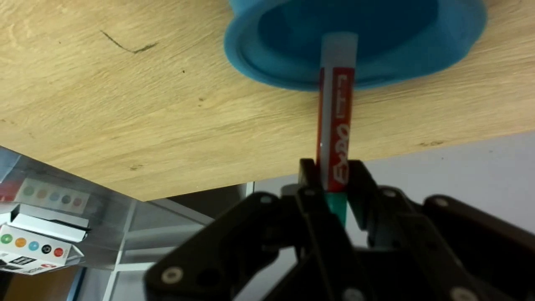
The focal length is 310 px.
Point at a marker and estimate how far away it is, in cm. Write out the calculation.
Location: (334, 121)
Edges: (318, 128), (349, 129)
Span in pixels = √((349 - 318)² + (129 - 128)²) = 31 px
Physical span ≈ 1.5 cm
Depth = focal length × physical span / span in pixels = 310 × 1.5 / 31 = 15.0 cm
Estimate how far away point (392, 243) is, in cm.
10.3
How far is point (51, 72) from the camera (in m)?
0.27
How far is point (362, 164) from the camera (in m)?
0.16
